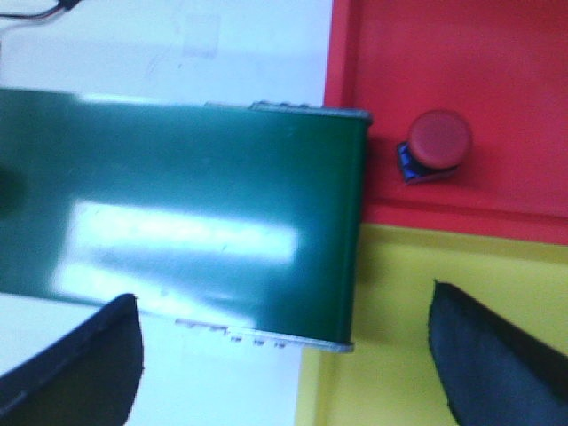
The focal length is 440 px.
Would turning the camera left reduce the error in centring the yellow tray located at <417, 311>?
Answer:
No.
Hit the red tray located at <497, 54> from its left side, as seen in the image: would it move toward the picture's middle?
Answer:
No.
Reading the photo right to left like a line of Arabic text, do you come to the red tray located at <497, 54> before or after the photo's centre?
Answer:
Before.
